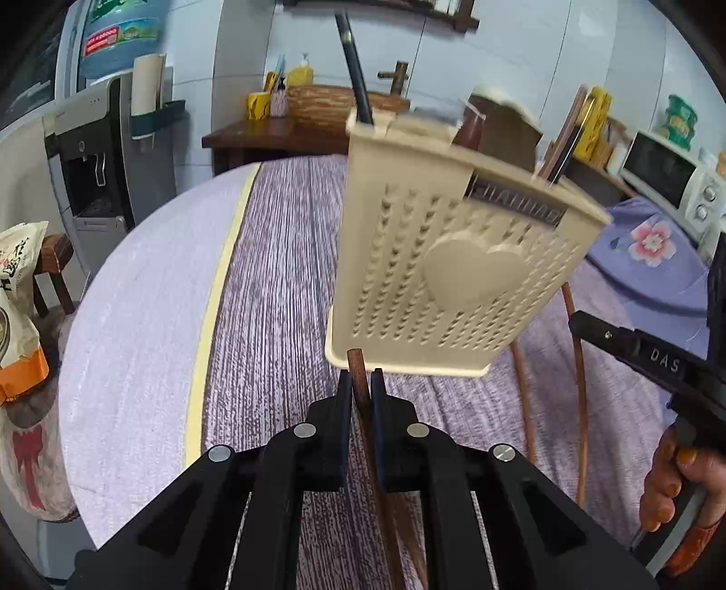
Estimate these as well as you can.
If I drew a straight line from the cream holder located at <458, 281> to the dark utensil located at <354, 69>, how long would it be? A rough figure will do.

12cm

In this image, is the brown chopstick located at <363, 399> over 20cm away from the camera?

no

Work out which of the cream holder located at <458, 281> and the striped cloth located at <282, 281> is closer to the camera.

the cream holder

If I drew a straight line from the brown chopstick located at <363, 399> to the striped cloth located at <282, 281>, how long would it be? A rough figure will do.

15cm

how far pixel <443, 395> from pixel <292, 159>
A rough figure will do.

47cm

